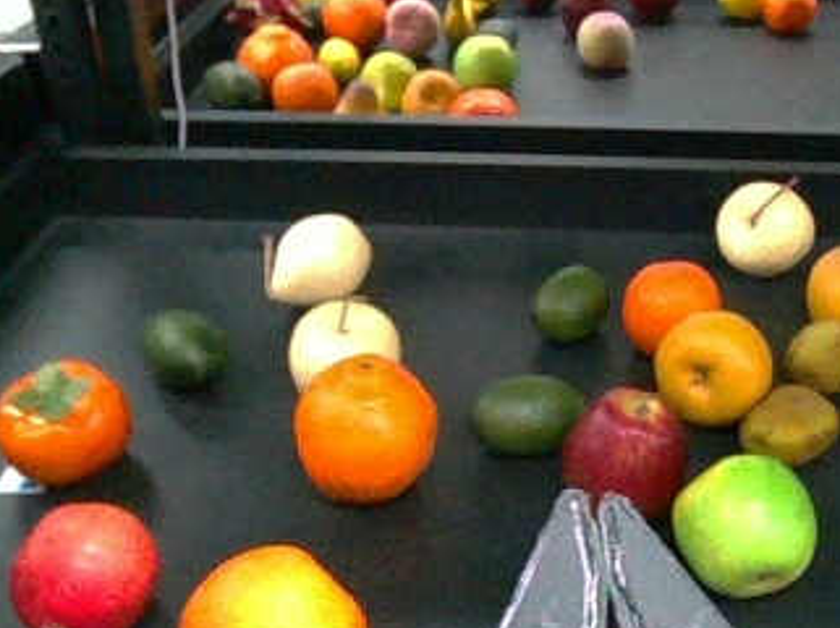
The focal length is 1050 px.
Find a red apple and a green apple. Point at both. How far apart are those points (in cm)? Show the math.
Red apple: pixel (90, 563), depth ≈ 57.7 cm
Green apple: pixel (747, 529), depth ≈ 60.2 cm
Gap in the image plane ≈ 37.1 cm
Depth gap = 60.2 - 57.7 = 2.5 cm
Total distance = sqrt(gap in the image plane^2 + depth gap^2) = sqrt(37.1^2 + 2.5^2) = 37.2 cm
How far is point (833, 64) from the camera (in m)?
1.538
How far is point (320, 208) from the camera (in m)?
1.050
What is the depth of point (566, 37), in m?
1.643
